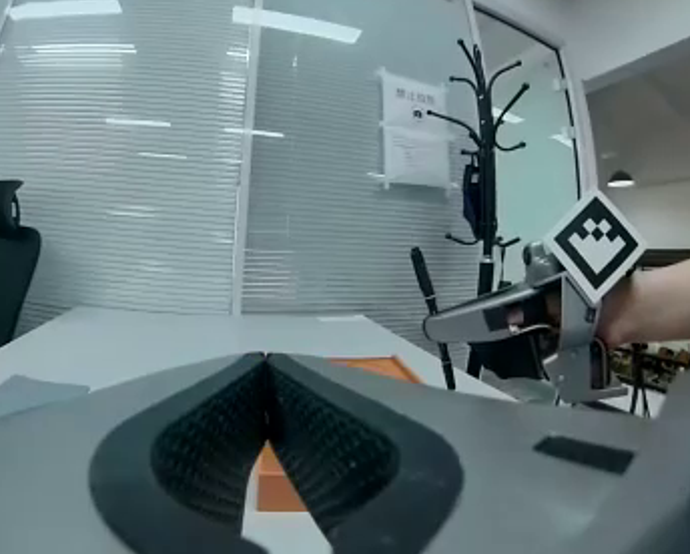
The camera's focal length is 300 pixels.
In camera coordinates, the spot at pixel column 348, row 430 has a depth of eight centimetres.
In camera coordinates, the spot at pixel column 213, row 177 has a depth of ninety-one centimetres.
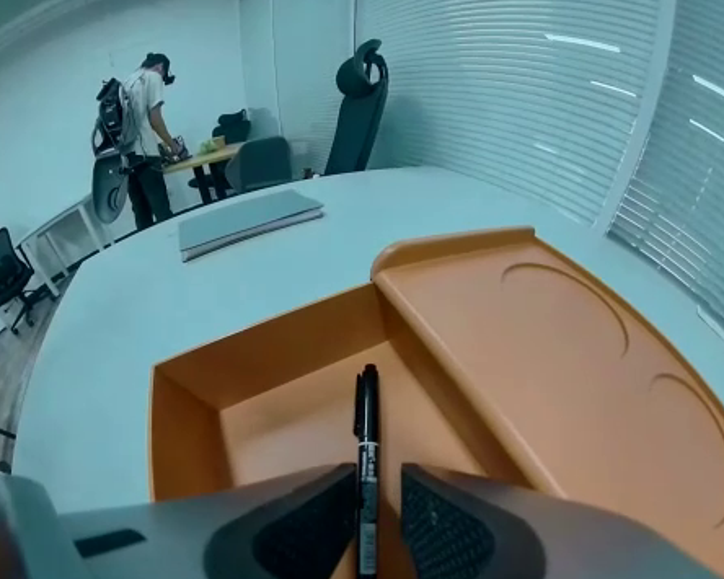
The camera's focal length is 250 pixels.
In camera coordinates, the spot at pixel column 548, row 450 has a depth of six centimetres.
In camera coordinates, the spot at pixel column 299, row 149 has a depth of one hundred seventy-three centimetres.
